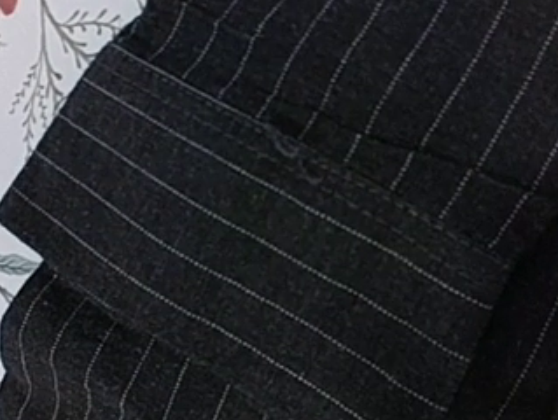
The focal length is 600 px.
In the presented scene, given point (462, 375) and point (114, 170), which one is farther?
point (114, 170)

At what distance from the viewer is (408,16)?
0.115m

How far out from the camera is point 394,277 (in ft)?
0.376

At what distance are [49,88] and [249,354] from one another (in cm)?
10.0

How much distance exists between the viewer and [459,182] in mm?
110

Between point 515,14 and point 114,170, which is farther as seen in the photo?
point 114,170

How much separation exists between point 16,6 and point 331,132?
125 millimetres

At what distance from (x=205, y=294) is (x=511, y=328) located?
0.065 m

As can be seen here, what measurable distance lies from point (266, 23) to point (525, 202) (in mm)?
68

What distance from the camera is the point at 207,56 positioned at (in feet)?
0.443

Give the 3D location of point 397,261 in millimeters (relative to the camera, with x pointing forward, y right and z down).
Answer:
(114, 23, 10)

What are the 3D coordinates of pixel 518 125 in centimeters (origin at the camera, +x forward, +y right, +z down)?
(10.7, 4.6, -1.6)

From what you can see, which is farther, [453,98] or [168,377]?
[168,377]

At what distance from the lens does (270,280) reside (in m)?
0.125

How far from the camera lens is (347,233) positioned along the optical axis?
11.9 centimetres

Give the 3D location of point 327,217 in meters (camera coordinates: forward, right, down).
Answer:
(0.120, 0.010, 0.002)

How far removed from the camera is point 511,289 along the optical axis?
109 mm

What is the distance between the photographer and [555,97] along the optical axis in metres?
0.104

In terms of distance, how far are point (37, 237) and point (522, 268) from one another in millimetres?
112

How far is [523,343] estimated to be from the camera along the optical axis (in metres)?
0.109

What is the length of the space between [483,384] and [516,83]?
6.0 cm
